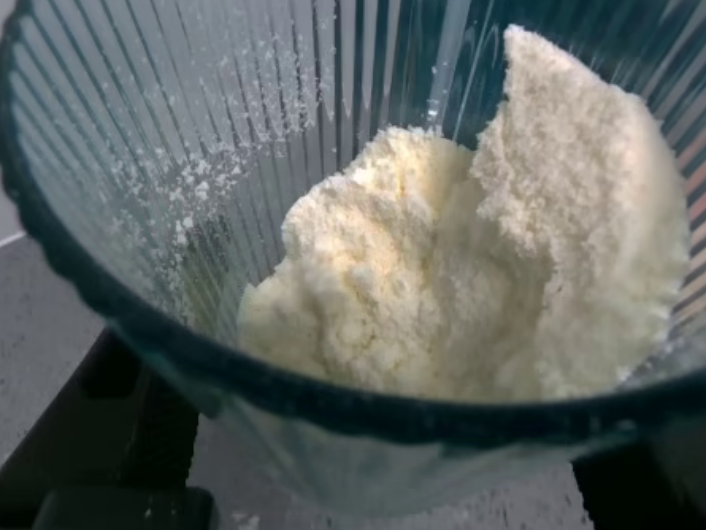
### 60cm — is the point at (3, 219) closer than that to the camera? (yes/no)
yes

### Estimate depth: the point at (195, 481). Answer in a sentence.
The z-distance from the camera to the point at (195, 481) is 28.1cm.

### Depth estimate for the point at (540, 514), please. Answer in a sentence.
The point at (540, 514) appears at a camera distance of 26.1cm.

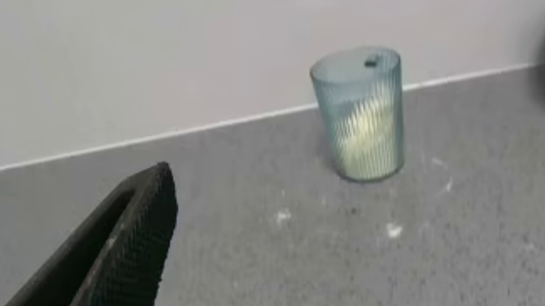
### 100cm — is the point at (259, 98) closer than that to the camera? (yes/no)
yes

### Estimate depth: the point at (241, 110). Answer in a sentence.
The z-distance from the camera to the point at (241, 110) is 71.5cm.

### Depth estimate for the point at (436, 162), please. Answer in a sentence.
The point at (436, 162) appears at a camera distance of 53.3cm.

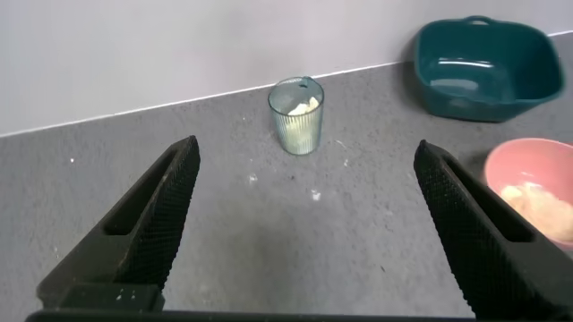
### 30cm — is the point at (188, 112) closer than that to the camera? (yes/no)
no

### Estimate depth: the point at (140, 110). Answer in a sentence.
The z-distance from the camera to the point at (140, 110) is 62.7cm.

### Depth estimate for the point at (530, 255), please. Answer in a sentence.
The point at (530, 255) appears at a camera distance of 7.0cm.

